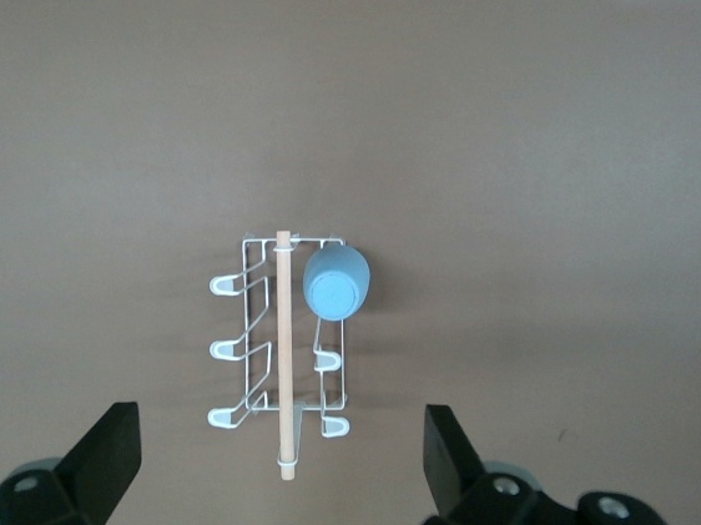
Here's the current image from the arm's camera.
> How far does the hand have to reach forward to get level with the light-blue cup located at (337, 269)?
32.4 cm more.
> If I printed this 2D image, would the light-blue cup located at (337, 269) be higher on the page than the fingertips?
Yes.
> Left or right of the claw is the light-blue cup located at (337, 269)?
For the light-blue cup located at (337, 269), it's right.
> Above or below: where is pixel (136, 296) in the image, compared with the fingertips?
In the image, pixel (136, 296) is above the fingertips.
